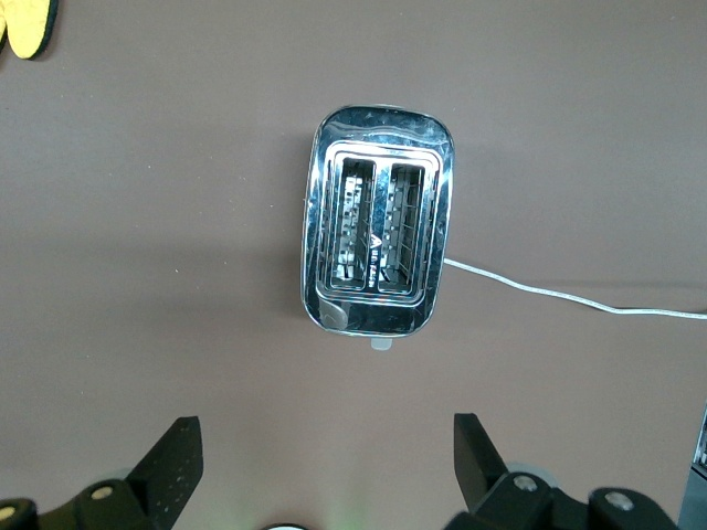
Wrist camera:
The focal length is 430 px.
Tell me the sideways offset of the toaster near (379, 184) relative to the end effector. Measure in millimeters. right 38
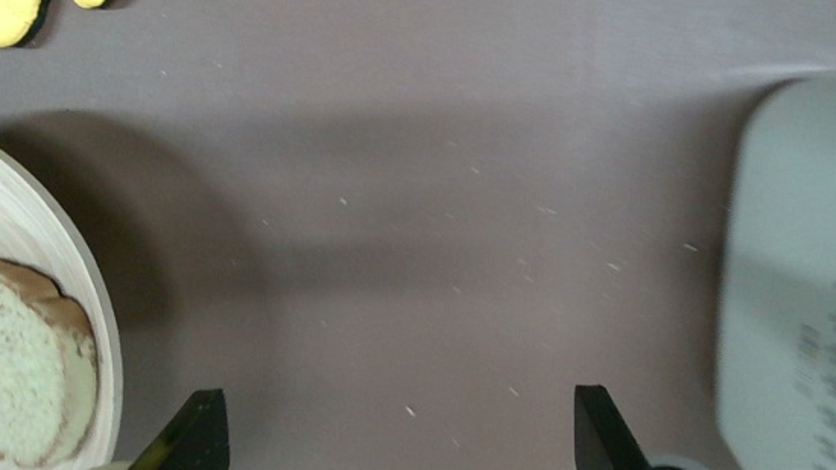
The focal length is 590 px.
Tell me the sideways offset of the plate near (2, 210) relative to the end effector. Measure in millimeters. left 233
